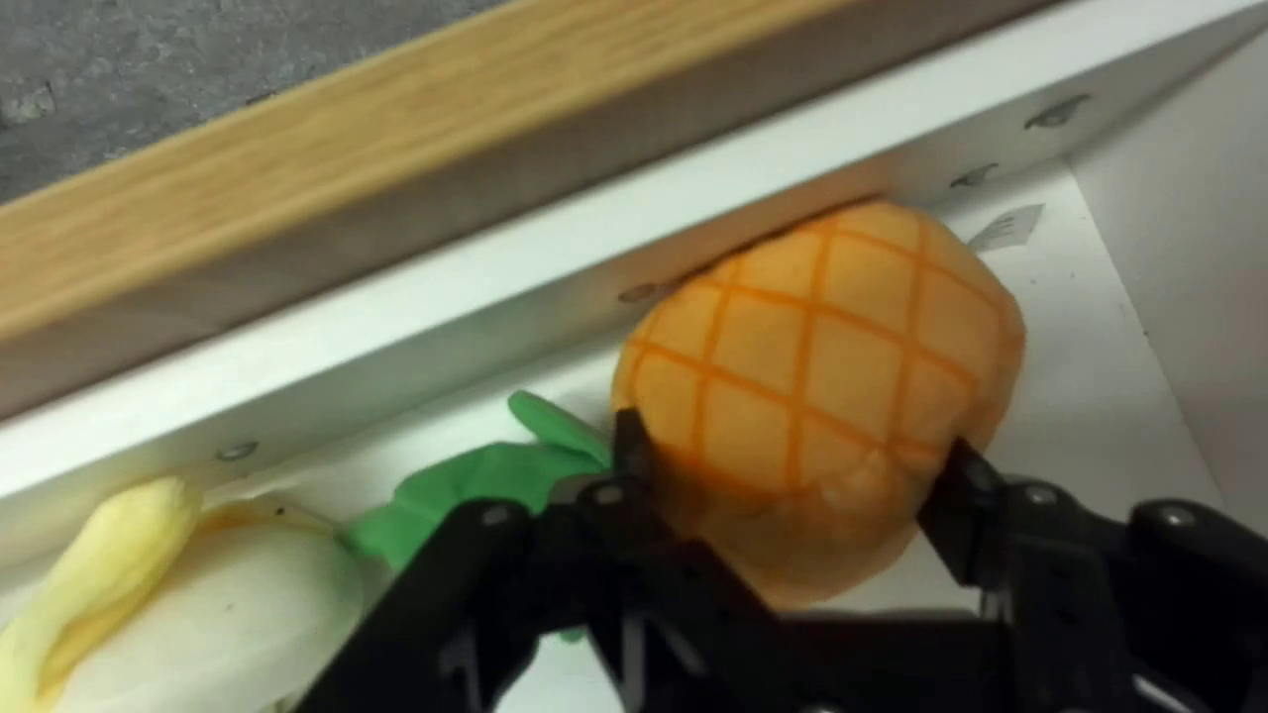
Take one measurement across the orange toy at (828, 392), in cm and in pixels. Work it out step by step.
True size ≈ 6.5 cm
Edges: (691, 280), (933, 478)
Size in pixels = √((933 − 691)² + (478 − 280)²) = 313 px
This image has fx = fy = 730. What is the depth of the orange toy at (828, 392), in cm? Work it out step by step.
Distance = focal length × true size ÷ size in pixels = 730 × 6.5 ÷ 313 = 15.2 cm
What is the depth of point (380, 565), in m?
0.206
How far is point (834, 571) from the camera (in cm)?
14.7
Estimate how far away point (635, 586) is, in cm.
9.7
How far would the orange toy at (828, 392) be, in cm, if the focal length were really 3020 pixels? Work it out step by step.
Distance = focal length × true size ÷ size in pixels = 3020 × 6.5 ÷ 313 = 62.7 cm
